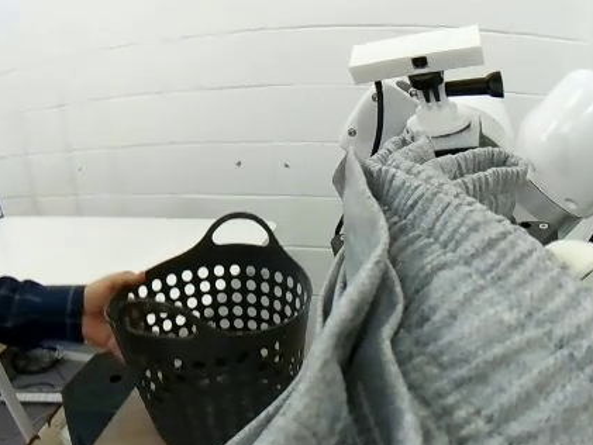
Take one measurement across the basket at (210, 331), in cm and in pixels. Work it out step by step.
Physical size ≈ 23.7 cm
Edge pixels: (140, 392), (302, 270)
Apparent size = sqrt((302 - 140)^2 + (392 - 270)^2) = 203 px
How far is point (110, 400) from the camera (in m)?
1.13
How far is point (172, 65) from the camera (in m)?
1.57
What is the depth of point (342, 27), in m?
1.44
